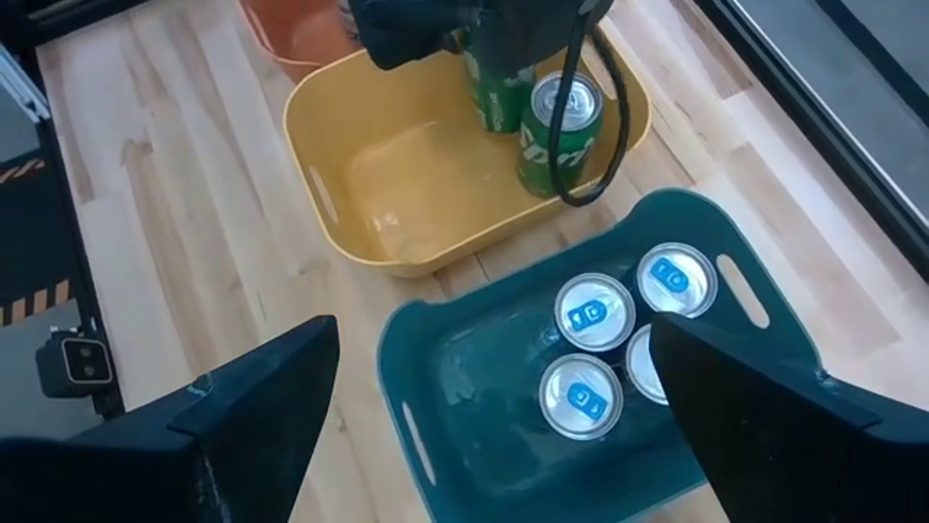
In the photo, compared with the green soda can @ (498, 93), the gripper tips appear lower.
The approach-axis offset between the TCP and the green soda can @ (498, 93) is 32.6 centimetres.
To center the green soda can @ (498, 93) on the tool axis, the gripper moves 2.1 centimetres right and 4.5 centimetres up.
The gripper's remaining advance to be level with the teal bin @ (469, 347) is 28.3 centimetres.
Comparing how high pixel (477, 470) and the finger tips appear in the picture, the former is lower.
